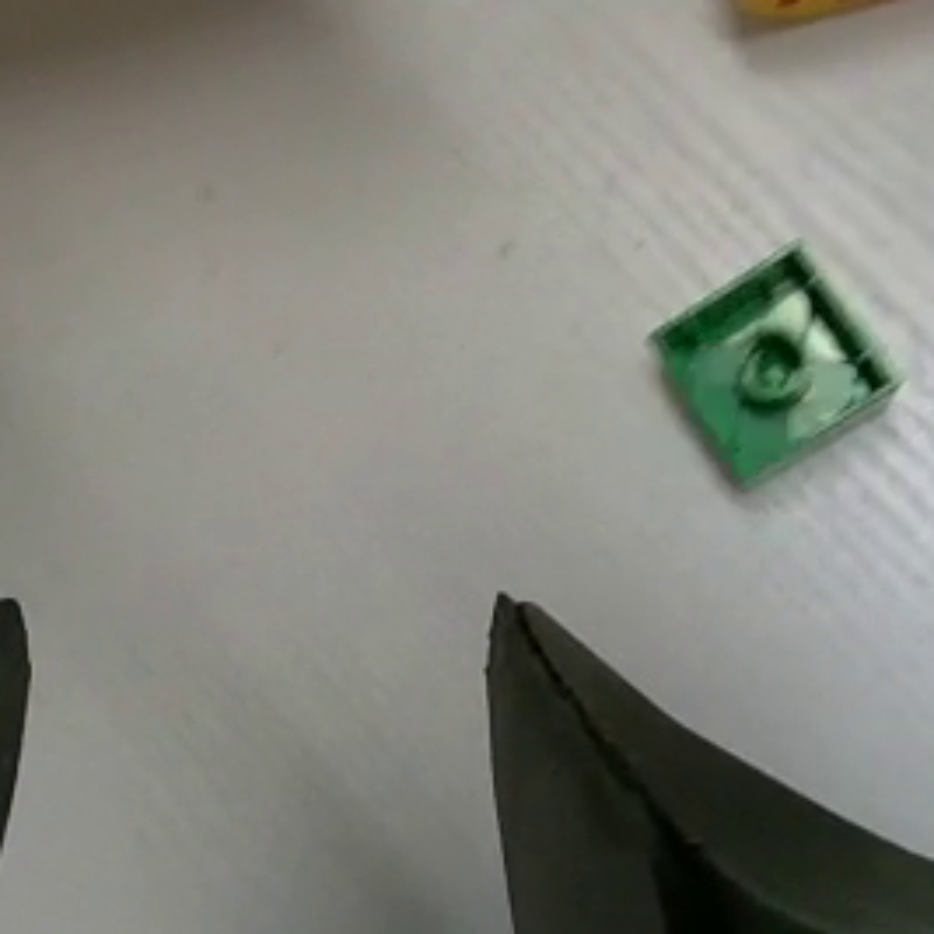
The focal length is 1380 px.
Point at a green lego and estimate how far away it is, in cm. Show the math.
Location: (767, 358)
Endpoints: (692, 416), (852, 315)
Size in pixels = √((852 − 692)² + (416 − 315)²) = 189 px
Real size ≈ 3.2 cm
Depth = focal length × real size / size in pixels = 1380 × 3.2 / 189 = 23.4 cm
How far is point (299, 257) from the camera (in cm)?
30.0
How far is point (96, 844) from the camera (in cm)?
30.5
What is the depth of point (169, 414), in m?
0.31
